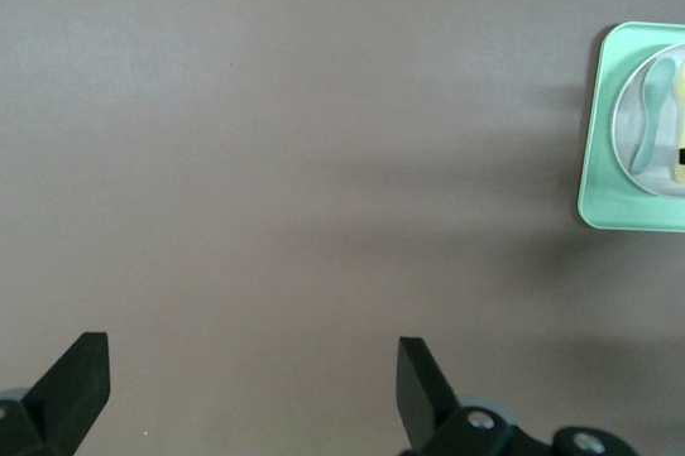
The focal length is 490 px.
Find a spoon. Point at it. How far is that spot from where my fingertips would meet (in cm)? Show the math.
Where the fingertips would meet: pixel (253, 364), depth ≈ 16.4 cm
Spoon: pixel (657, 80), depth ≈ 60.9 cm
Ahead = object depth - fingertip depth = 60.9 - 16.4 = 44.5 cm
Right of the fingertips ≈ 47.8 cm
Down from the fingertips ≈ -18.7 cm
Distance = √(ahead² + right² + down²) = √(44.5² + 47.8² + (-18.7)²) = 67.9 cm
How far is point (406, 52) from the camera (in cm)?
61.2
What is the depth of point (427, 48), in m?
0.612
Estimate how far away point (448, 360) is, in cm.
66.9
